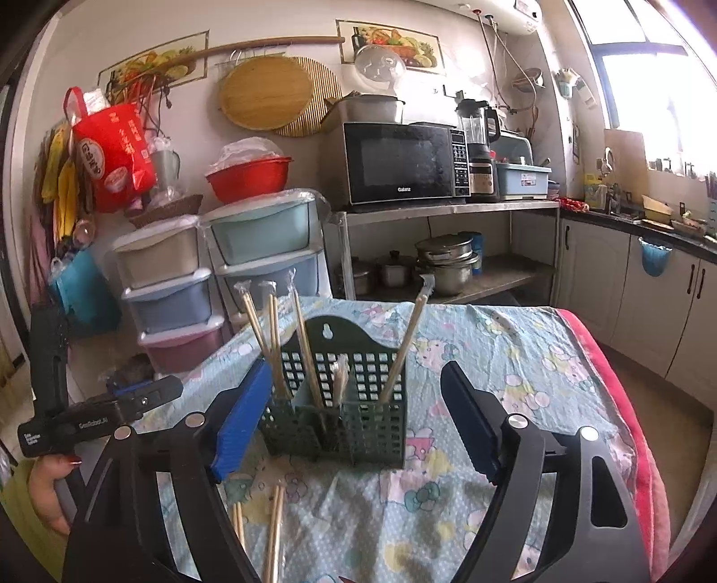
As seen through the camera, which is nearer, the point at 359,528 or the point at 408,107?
the point at 359,528

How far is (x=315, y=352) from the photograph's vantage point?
0.313 m

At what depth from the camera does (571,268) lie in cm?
112.1

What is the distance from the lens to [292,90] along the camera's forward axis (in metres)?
0.861

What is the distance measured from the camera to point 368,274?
43.75 inches

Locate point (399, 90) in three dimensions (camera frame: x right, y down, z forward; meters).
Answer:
(0.203, -0.962, 1.025)

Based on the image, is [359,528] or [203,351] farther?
[203,351]

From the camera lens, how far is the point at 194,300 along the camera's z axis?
0.750 meters

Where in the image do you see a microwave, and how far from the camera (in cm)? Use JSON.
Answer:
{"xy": [403, 166], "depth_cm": 79.9}

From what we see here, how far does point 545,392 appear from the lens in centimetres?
32.3

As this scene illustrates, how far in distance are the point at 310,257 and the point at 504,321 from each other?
551 mm

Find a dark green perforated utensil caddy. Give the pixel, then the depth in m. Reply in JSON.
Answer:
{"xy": [341, 404], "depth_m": 0.243}

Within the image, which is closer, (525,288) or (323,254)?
(323,254)

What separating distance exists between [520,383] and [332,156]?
83.4cm

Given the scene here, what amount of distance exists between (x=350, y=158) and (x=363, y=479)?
0.770 meters

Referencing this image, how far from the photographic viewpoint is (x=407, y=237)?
1258 millimetres

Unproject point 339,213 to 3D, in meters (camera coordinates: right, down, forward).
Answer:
(-0.048, -0.230, 0.754)

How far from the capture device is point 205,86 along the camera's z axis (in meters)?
0.754

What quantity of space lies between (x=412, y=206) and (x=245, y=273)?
0.555 metres
